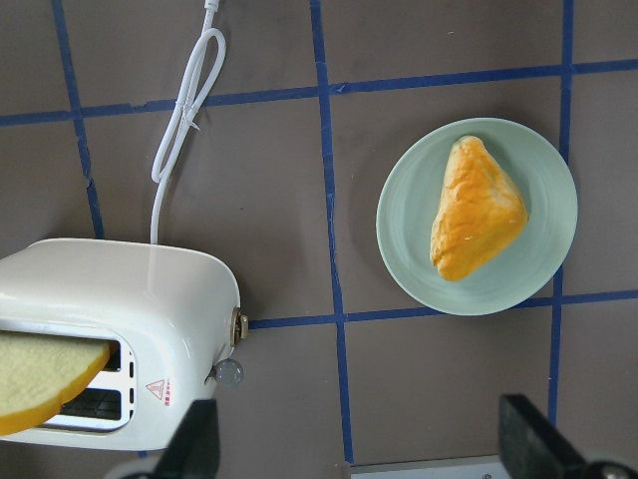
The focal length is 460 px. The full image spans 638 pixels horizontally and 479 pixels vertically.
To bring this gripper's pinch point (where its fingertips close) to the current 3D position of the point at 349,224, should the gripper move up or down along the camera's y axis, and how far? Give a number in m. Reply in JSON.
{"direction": "up", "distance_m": 0.074}

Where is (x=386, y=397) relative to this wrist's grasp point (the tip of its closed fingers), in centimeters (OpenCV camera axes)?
(6.3, 12.5, 37.5)

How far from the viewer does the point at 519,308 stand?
0.509 metres

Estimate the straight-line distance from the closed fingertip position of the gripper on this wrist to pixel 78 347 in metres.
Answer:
0.273

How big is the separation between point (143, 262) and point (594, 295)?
472 millimetres

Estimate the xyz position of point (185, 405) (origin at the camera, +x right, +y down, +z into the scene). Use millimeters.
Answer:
(-103, 127, 354)

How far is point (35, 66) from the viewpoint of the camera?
0.450 m

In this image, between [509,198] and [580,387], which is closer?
[509,198]

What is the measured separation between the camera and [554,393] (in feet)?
1.751

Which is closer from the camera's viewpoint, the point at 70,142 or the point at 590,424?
the point at 70,142

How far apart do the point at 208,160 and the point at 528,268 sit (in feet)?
1.150

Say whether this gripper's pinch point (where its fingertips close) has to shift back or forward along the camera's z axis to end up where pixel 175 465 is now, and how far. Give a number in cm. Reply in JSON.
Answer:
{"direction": "back", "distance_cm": 5.0}

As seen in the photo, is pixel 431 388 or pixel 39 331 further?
pixel 431 388

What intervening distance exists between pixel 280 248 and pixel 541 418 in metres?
0.383

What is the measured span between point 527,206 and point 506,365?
0.184 metres

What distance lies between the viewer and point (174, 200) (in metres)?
0.481

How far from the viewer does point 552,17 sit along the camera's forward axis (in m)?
0.440

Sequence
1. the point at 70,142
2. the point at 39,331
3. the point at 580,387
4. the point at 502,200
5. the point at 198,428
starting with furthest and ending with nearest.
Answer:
the point at 580,387, the point at 70,142, the point at 502,200, the point at 39,331, the point at 198,428

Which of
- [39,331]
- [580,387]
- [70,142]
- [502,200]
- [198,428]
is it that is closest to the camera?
[198,428]

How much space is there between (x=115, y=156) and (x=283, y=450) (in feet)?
1.255

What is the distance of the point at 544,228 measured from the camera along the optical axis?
47.9 centimetres

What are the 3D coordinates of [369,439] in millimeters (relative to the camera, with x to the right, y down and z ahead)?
(57, 236, 548)

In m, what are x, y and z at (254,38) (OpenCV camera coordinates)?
(-0.064, -0.193, 0.445)

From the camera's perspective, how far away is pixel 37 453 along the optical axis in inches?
21.74

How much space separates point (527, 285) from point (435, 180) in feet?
0.491

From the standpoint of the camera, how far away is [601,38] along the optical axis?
0.444 m

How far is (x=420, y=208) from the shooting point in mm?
479
